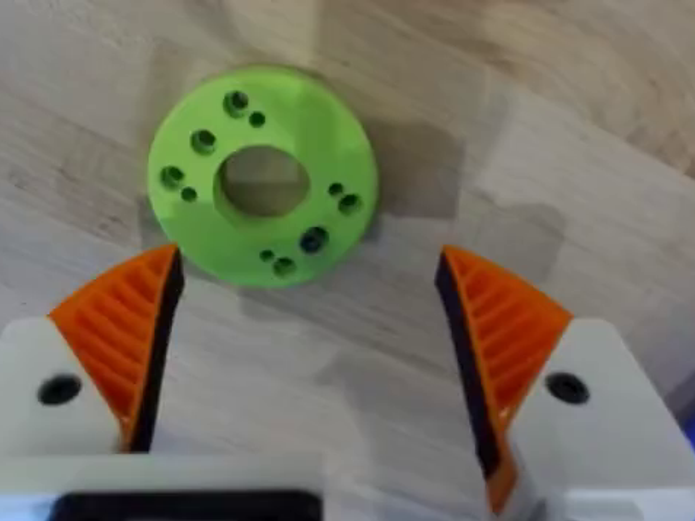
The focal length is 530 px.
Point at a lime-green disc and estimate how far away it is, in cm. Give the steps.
Location: (262, 106)
Endpoints: (183, 98), (342, 257)
Apparent size = √((342 - 183)² + (257 - 98)²) = 225 px
True size ≈ 8.5 cm
Distance from the camera = focal length · true size / apparent size = 530 · 8.5 / 225 = 20.0 cm
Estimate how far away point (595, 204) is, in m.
0.225
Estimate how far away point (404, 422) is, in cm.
28.6
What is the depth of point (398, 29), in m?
0.194
